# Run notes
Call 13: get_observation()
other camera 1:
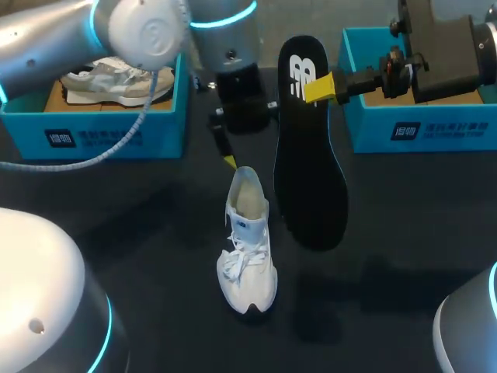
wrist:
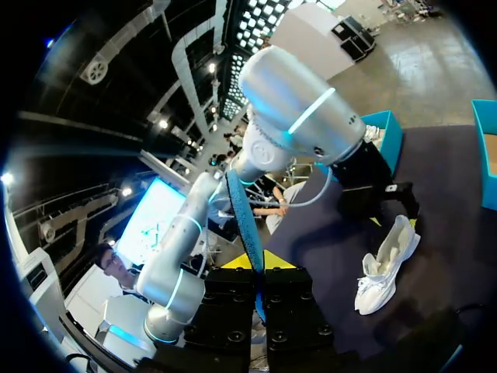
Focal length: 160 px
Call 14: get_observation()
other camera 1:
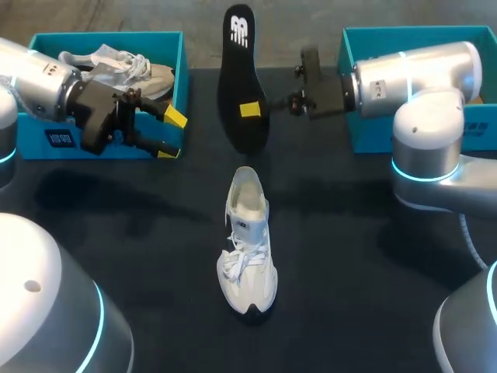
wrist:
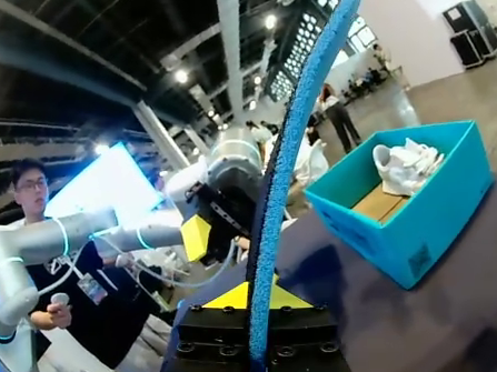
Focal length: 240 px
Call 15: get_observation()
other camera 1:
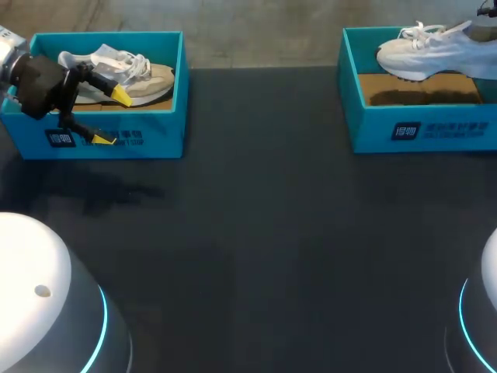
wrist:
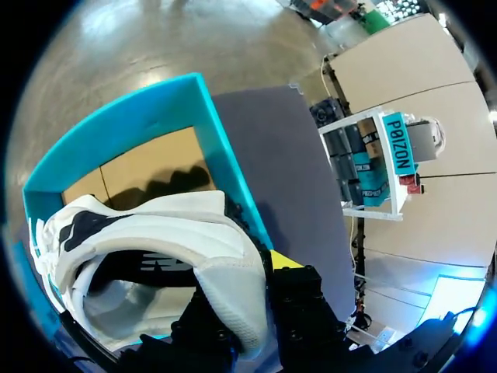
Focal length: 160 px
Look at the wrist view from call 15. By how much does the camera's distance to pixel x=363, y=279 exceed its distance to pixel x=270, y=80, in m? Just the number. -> 0.45
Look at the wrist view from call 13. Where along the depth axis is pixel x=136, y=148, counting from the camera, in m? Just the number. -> 5.01
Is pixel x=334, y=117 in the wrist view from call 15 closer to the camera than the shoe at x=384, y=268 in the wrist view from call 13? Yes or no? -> no
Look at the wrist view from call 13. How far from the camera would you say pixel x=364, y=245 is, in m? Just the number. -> 0.46
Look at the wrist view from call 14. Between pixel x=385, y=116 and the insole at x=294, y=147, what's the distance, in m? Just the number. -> 4.92
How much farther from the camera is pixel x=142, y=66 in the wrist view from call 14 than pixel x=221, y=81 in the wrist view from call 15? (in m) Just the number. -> 4.11
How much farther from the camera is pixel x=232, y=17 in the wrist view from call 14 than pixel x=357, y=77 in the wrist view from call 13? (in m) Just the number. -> 2.14
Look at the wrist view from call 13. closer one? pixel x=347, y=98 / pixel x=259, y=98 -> pixel x=259, y=98
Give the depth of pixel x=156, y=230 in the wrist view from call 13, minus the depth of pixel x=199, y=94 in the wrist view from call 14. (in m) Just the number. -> -5.57
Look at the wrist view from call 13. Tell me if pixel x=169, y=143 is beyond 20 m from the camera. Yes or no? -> no
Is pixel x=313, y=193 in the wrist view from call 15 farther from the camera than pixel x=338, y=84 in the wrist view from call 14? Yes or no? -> no
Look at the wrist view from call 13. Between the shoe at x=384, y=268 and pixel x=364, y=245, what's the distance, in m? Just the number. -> 0.13
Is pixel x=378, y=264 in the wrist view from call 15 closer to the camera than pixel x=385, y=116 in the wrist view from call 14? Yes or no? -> yes
